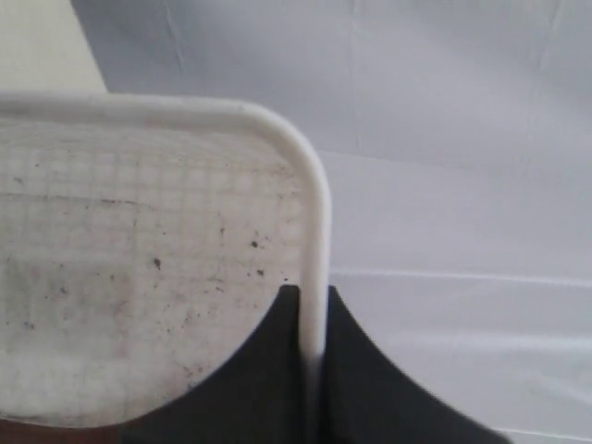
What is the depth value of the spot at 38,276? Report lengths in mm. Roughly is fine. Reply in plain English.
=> Estimated at 205 millimetres.
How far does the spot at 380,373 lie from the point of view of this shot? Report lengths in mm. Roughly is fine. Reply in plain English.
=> 76 millimetres.
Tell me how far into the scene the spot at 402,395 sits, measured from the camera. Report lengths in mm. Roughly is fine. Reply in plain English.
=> Its depth is about 68 millimetres.
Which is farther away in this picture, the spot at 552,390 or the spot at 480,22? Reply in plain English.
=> The spot at 552,390 is deeper.
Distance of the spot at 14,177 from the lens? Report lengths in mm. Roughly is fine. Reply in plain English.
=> I'd estimate 200 millimetres.
